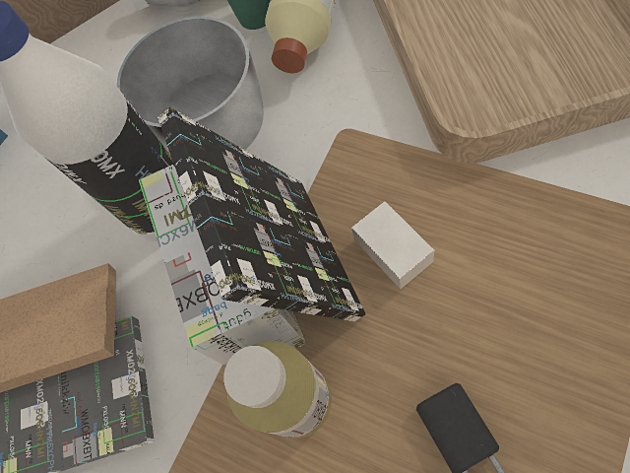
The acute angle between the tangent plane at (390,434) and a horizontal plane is 0°.
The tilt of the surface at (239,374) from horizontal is 0°.
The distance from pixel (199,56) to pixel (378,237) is 24.7 cm.
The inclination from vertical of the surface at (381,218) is 90°.
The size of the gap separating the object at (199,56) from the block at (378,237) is 13.0 cm.
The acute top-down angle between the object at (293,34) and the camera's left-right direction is 79°.
